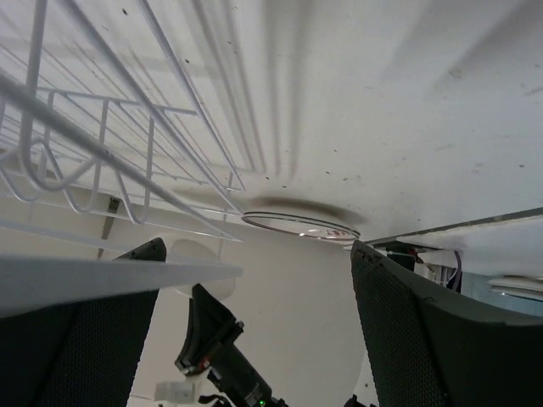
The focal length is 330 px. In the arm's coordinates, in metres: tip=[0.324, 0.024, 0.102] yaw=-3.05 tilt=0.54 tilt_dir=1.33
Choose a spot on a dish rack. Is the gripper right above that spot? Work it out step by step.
Dish rack: pixel (115, 142)
Going straight down, the gripper lands at: (295, 66)
Gap right in the picture: about -0.183 m
Gap up in the picture: about -0.187 m
Picture right, in the arm's axes = (cos(yaw), sin(yaw)) = (cos(-3.05), sin(-3.05)) = (-0.996, -0.091)
Picture up, in the arm's axes = (-sin(yaw), cos(yaw)) = (0.091, -0.996)
Move = gap right * picture right + gap up * picture up = -0.183 * (-0.996, -0.091) + (-0.187) * (0.091, -0.996) = (0.165, 0.203) m
New position = tip + move = (0.324, 0.024) + (0.165, 0.203) = (0.489, 0.227) m
Distance to move = sqrt(0.165^2 + 0.203^2) = 0.262 m
Lined up (within 0.02 m)? 0.262 >= 0.02, so no
